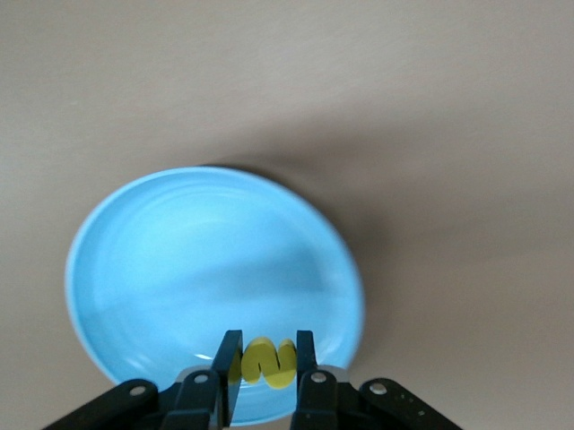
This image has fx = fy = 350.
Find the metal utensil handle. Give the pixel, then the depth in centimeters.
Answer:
This photo doesn't show any metal utensil handle.
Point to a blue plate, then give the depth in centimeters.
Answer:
x=206, y=259, 24.5 centimetres
